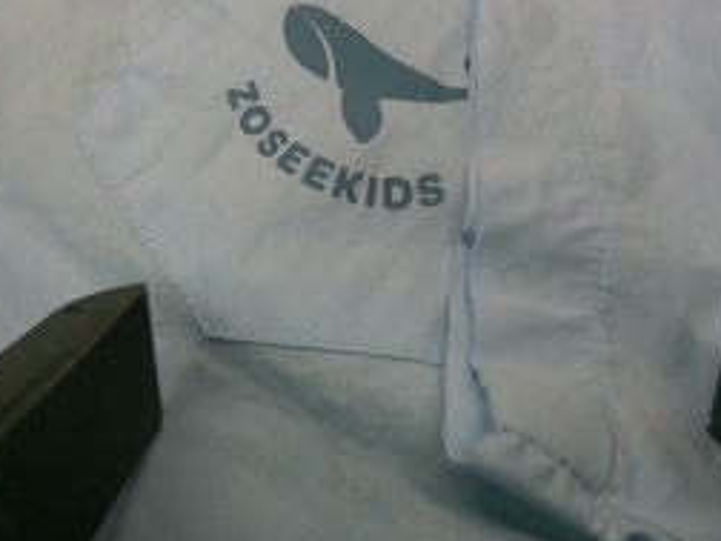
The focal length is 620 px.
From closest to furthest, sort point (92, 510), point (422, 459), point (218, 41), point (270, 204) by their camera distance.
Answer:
point (92, 510)
point (422, 459)
point (270, 204)
point (218, 41)

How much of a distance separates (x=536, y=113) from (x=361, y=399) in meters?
0.067

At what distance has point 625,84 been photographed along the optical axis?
128mm

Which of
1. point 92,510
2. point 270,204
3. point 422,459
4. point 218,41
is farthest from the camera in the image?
point 218,41

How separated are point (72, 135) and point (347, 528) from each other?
3.87 inches

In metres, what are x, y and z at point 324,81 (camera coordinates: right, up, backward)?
(-0.008, 0.042, -0.139)

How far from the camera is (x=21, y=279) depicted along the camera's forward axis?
119 millimetres

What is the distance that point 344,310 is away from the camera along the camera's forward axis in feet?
0.354

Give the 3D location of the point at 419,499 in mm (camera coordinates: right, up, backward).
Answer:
(9, -35, -95)

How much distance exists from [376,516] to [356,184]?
63mm

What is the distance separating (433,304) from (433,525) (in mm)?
35

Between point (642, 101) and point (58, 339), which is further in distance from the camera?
point (642, 101)

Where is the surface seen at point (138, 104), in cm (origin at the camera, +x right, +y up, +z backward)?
(-4.8, 3.6, -13.8)

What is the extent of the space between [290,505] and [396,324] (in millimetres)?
33

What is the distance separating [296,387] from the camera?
0.102 m

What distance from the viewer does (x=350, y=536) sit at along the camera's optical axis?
0.092 meters

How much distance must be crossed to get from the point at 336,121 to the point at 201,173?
0.030 metres

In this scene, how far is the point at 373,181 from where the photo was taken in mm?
125

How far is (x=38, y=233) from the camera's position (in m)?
0.123

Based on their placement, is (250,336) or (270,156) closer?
(250,336)

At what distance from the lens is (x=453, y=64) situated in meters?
0.139

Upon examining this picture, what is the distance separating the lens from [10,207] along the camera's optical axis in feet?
0.417
